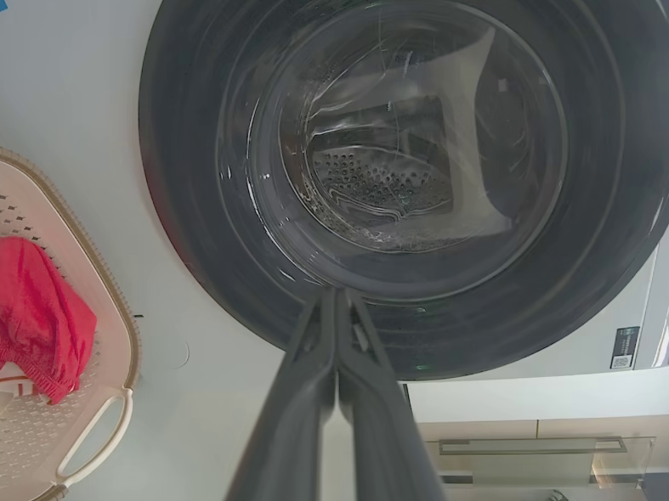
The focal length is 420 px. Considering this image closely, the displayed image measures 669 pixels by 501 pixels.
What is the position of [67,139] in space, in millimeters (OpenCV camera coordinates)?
(-272, -113, 414)

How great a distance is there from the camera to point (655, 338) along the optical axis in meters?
0.488

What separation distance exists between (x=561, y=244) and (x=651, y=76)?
0.156m

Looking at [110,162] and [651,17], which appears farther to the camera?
[110,162]

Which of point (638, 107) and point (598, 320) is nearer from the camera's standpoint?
point (638, 107)

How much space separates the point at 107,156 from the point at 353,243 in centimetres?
27.6

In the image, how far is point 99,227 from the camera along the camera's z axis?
46.3 centimetres

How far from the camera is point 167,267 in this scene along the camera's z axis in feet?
1.581

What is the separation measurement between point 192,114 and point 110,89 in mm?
93

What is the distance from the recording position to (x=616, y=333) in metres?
0.479

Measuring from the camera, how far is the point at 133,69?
1.220 ft

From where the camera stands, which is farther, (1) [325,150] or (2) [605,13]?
(1) [325,150]

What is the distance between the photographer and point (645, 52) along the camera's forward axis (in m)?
0.298

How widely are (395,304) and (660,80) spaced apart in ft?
0.998

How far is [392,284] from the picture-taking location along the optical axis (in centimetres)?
48.0

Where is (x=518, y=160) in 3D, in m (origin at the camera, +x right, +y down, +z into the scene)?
(0.177, -0.086, 0.401)

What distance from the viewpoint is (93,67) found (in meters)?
0.376

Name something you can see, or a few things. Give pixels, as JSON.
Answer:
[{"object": "basket", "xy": [38, 184]}, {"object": "door", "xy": [421, 149]}]
